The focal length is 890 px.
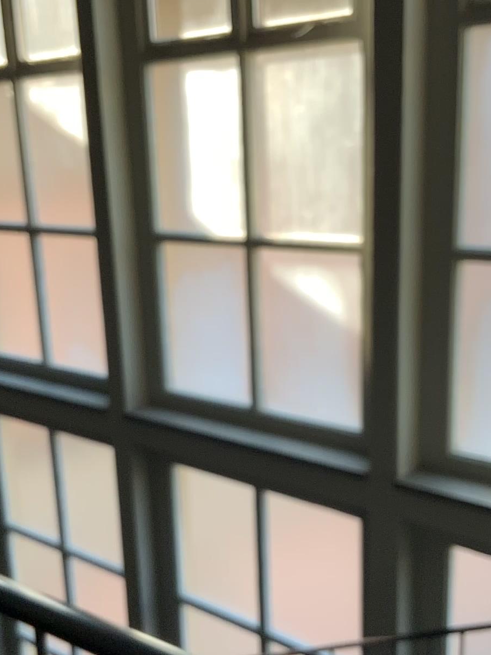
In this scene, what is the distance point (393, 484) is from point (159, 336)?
1.61 metres

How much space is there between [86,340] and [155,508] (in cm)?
100

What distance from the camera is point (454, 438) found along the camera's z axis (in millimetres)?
3765

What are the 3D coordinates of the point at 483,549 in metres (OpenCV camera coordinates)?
(0.93, 0.87, 3.46)

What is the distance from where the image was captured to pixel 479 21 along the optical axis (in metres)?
3.26

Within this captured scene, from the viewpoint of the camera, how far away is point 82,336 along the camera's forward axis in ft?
16.1

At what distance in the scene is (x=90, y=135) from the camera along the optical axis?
4.49 m

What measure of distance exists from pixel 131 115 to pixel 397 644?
2.78 m

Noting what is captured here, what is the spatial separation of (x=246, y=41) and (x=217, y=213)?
0.84 meters

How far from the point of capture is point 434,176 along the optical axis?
3.48 metres

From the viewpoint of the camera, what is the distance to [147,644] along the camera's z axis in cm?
91

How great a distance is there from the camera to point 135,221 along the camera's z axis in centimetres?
454

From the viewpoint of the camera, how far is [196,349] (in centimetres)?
464

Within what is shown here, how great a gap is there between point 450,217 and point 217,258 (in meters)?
1.39

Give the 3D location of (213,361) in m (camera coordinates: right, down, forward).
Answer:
(-0.17, 0.17, 4.56)

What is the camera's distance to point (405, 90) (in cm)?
341

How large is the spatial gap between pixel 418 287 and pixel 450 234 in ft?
0.78

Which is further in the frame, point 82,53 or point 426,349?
point 82,53

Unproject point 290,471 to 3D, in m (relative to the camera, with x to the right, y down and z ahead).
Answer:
(0.21, 0.66, 4.05)
